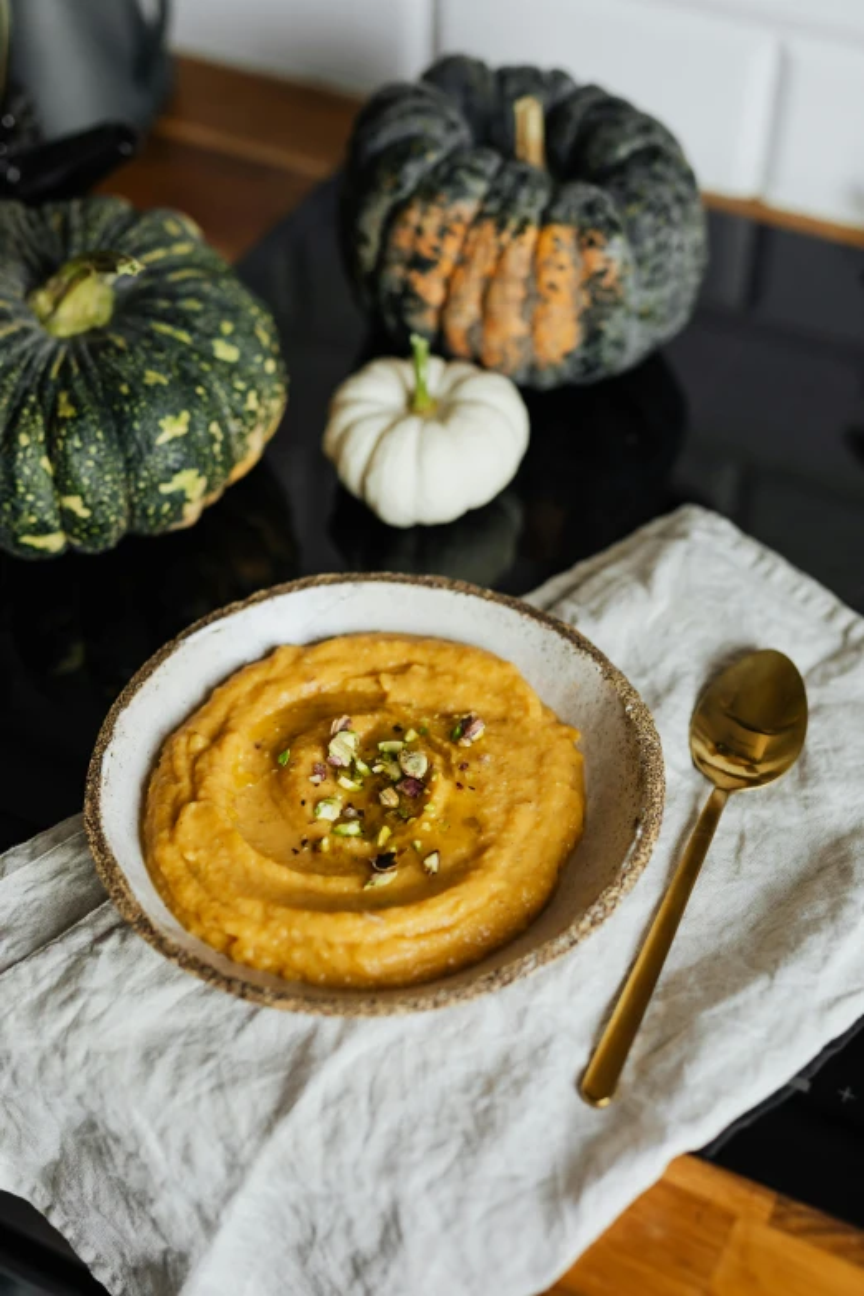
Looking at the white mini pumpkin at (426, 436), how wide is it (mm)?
80 millimetres
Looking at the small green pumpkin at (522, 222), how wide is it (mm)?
155 millimetres
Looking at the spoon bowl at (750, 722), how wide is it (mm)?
40 millimetres
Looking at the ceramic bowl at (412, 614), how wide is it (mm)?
195 millimetres
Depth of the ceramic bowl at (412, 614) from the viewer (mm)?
819 millimetres
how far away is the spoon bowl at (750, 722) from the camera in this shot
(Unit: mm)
802 millimetres
